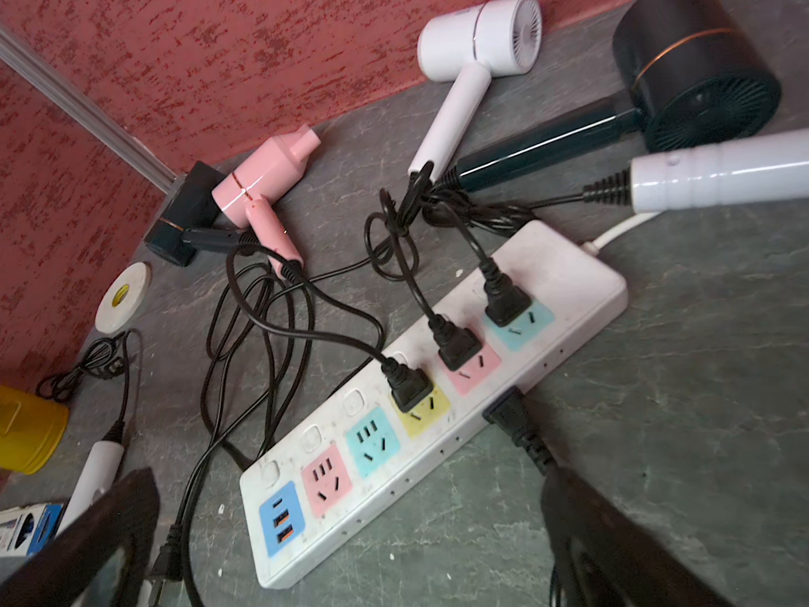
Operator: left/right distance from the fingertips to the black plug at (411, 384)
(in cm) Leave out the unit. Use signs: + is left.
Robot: -4.0
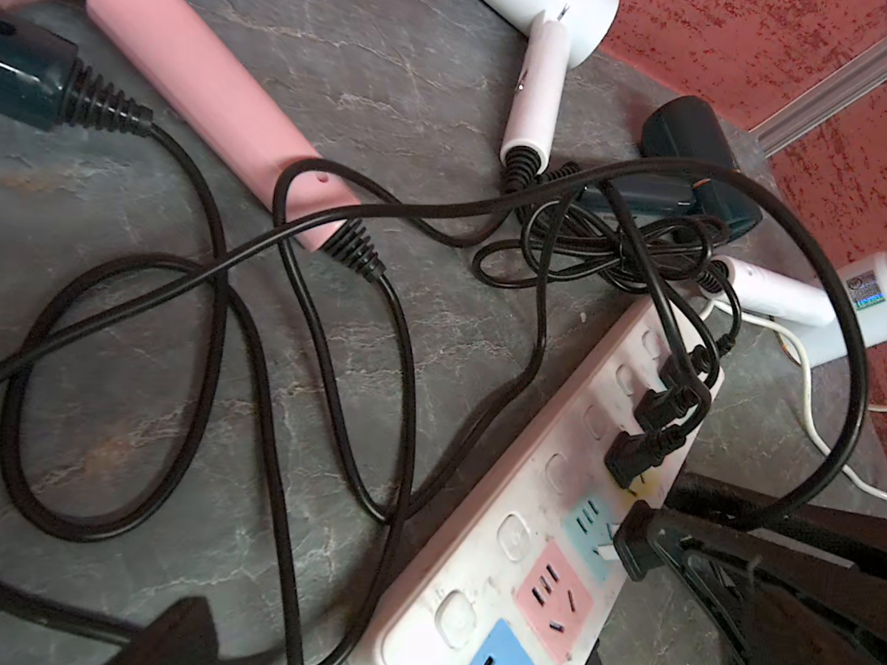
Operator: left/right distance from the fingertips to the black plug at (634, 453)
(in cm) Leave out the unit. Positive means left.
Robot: -7.9
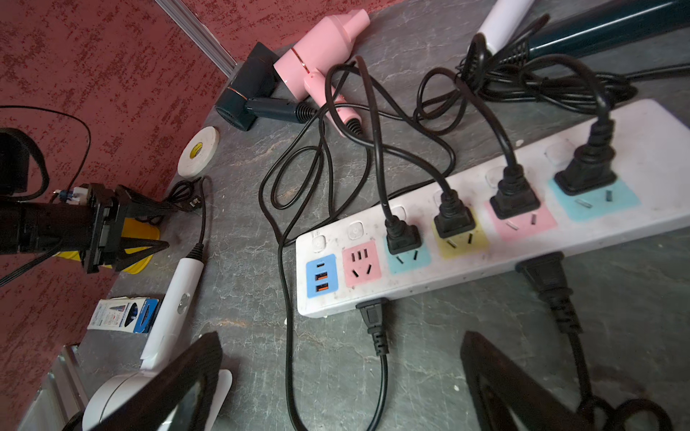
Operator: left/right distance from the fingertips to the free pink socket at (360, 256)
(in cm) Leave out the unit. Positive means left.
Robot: -1.7
